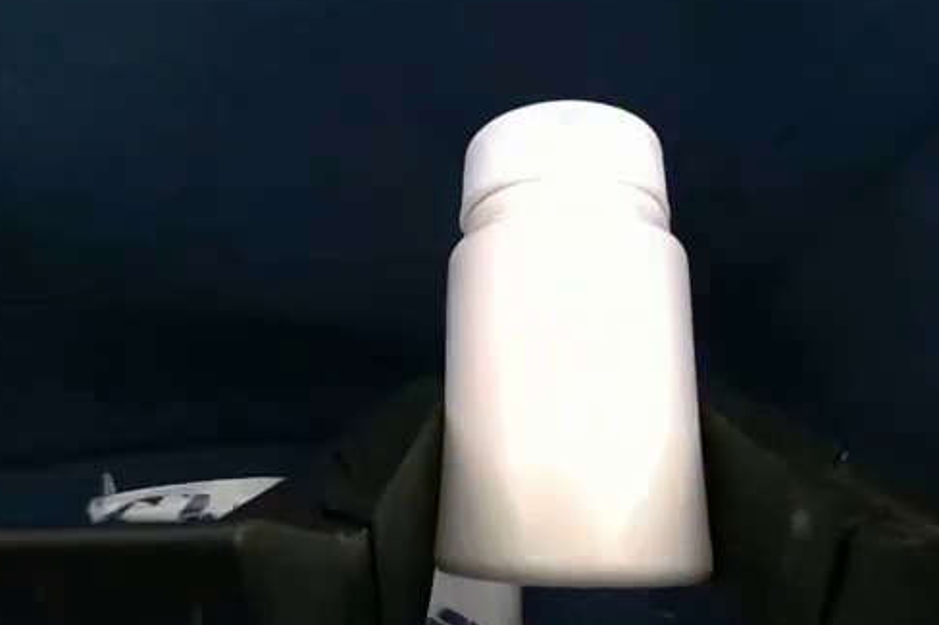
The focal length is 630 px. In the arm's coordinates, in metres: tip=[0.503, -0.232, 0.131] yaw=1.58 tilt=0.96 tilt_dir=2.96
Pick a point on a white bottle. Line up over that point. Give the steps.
White bottle: pixel (566, 356)
Spot straight below the gripper: (557, 395)
Offset right in the picture: about -0.008 m
Offset up in the picture: about -0.005 m, after correcting for the viewing angle (in raw pixels, the point is above the landing spot)
Picture right, in the arm's axes = (cos(yaw), sin(yaw)) = (cos(1.58), sin(1.58)) = (-0.009, 1.000)
Picture up, in the arm's axes = (-sin(yaw), cos(yaw)) = (-1.000, -0.009)
Move = offset right * picture right + offset up * picture up = -0.008 * (-0.009, 1.000) + (-0.005) * (-1.000, -0.009) = (0.005, -0.008) m
Target = tip + move = (0.503, -0.232) + (0.005, -0.008) = (0.508, -0.240) m
Distance to move = sqrt(0.005^2 + (-0.008)^2) = 0.009 m
Lined up already (within 0.02 m)? 0.009 < 0.02, so yes
